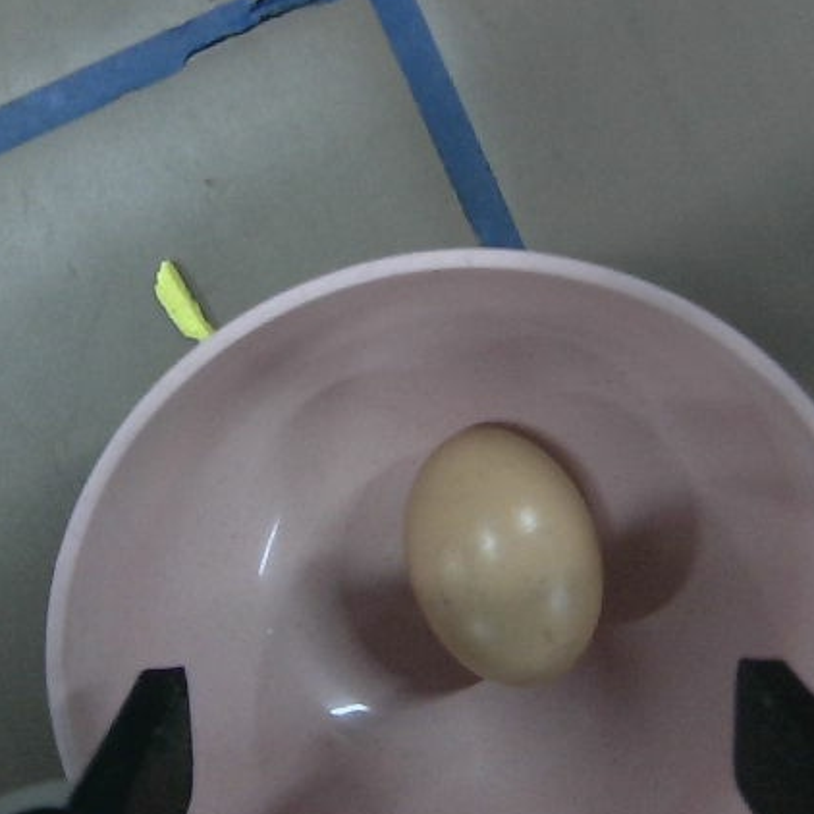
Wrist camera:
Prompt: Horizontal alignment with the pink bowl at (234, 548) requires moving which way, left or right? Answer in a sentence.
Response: Horizontally, the pink bowl is offset from the gripper to the left.

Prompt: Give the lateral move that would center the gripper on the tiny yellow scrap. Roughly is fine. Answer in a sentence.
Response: Measured sideways from the fingers, the position of the tiny yellow scrap is 63 millimeters left.

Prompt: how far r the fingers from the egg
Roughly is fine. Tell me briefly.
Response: Measured from the fingertips, the egg is 37 millimeters away.

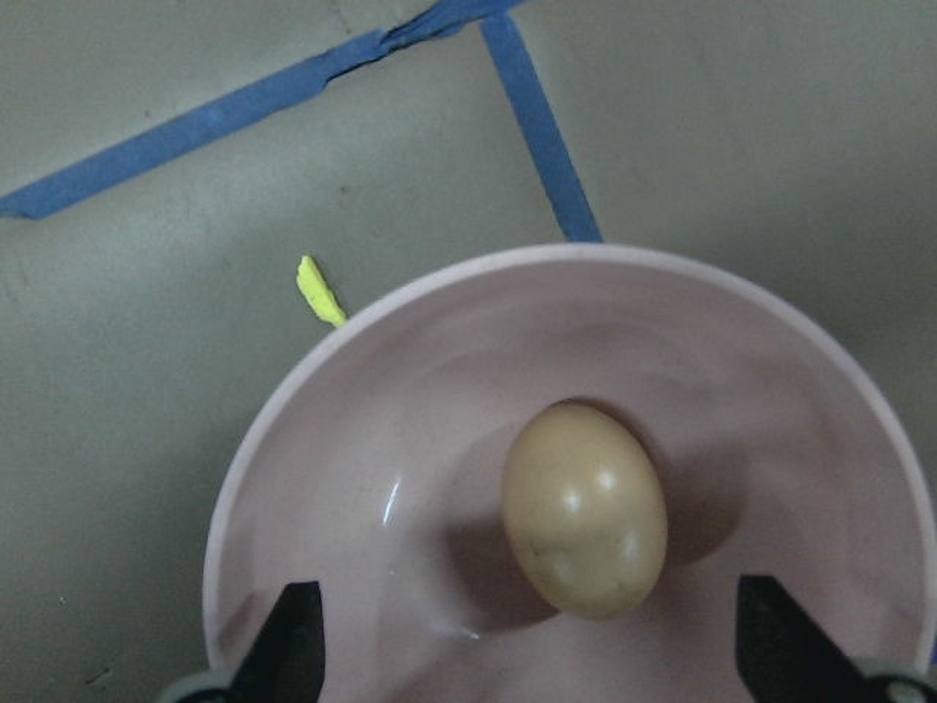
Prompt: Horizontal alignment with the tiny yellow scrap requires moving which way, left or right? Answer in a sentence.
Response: Horizontally, the tiny yellow scrap is offset from the gripper to the left.

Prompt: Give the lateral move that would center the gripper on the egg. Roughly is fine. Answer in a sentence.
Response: Measured sideways from the fingers, the position of the egg is 16 millimeters right.

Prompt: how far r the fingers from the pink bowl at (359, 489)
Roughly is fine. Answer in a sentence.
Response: Measured from the fingertips, the pink bowl is 57 millimeters away.

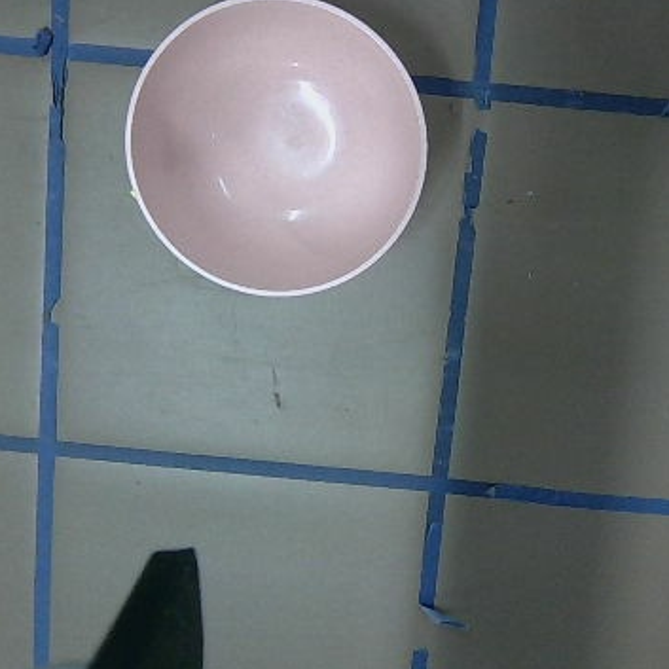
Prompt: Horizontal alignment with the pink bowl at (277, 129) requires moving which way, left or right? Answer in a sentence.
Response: Horizontally, the pink bowl is offset from the gripper to the left.

